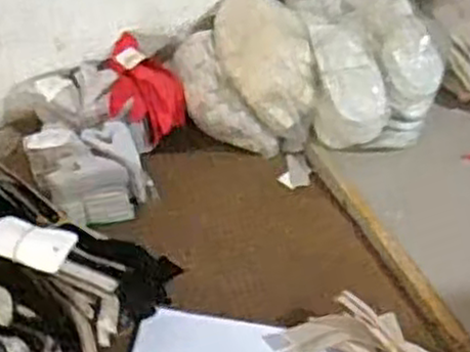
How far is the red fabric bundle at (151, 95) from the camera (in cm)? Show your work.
Endpoints: (110, 51), (184, 127)
Physical size ≈ 13.8 cm
Apparent size = sqrt((184 - 110)^2 + (127 - 51)^2) = 106 px
Focal length ≈ 770 px
Distance = focal length * physical size / apparent size = 770 * 13.8 / 106 = 100.2 cm
